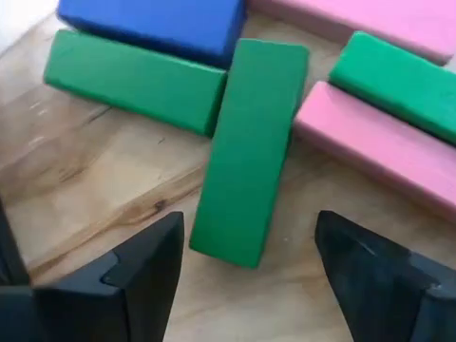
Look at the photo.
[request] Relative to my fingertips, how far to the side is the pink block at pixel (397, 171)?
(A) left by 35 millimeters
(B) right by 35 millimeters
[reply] (B) right by 35 millimeters
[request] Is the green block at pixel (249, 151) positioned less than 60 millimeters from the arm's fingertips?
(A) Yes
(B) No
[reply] (A) Yes
